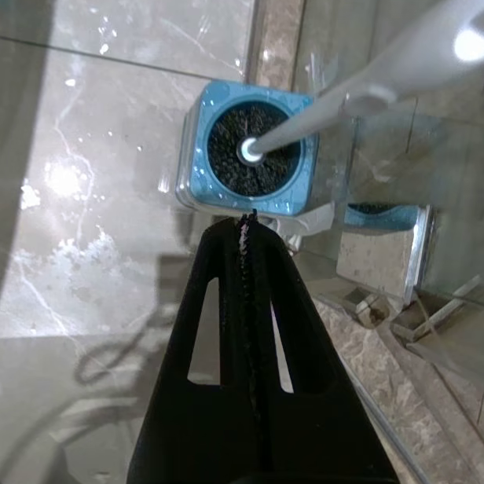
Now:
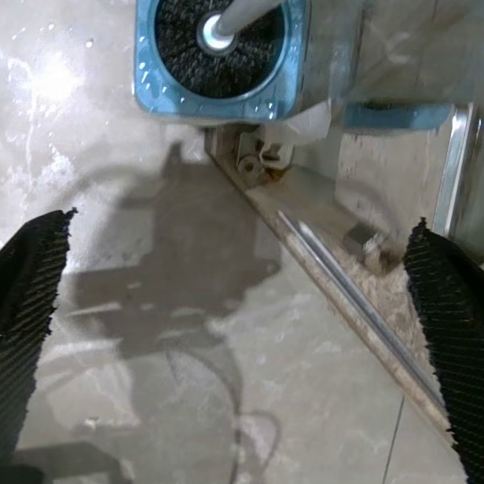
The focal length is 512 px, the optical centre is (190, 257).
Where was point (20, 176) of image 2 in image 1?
[69, 248]
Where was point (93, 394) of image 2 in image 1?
[106, 449]
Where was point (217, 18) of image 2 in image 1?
[252, 140]
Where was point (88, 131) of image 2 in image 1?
[130, 217]
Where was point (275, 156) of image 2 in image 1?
[287, 243]
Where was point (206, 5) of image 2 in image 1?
[243, 130]
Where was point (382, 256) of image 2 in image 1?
[371, 313]
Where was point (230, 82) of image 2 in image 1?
[257, 186]
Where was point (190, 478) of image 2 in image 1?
out of view
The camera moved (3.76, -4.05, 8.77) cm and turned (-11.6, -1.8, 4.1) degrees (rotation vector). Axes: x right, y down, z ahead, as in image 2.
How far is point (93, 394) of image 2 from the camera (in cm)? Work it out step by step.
In image 1: (106, 449)
Lens distortion: small
Corrected for the turn = (106, 449) rotated by (11.6, 1.8, -4.1) degrees = (136, 342)
Parallax in y = 342 - 394 = -52 px
Pixels from centre = 342 - 257 = 85 px
Depth = (focal length · move down - pixels from centre · move ahead) / parallax = (512 · (-4.05) - 85 · 8.77) / (-52) = (-2073.6 - 745.45) / (-52) = -2819.05 / (-52) = 54.2 cm
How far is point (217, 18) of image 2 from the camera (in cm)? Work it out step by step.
In image 1: (252, 140)
Lens distortion: small
Corrected for the turn = (252, 140) rotated by (11.6, 1.8, -4.1) degrees = (260, 18)
Parallax in x = 260 - 217 = 43 px
Pixels from centre = 260 - 190 = 70 px
Depth = (focal length · move right - pixels from centre · move ahead) / parallax = (512 · 3.76 - 70 · 8.77) / 43 = (1925.12 - 613.9) / 43 = 1311.22 / 43 = 30.5 cm
